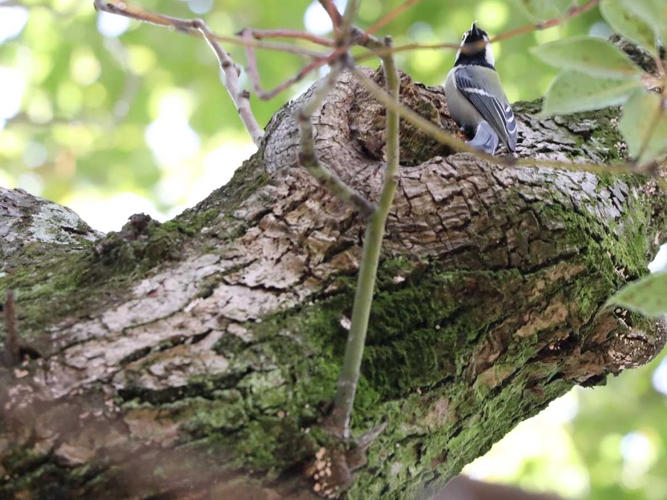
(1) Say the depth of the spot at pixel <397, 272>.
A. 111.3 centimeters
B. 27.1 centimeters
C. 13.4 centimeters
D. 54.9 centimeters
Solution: A. 111.3 centimeters
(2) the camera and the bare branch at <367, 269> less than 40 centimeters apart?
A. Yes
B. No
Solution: B. No
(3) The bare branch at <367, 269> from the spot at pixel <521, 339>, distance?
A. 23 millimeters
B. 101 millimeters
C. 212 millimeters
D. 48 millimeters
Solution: C. 212 millimeters
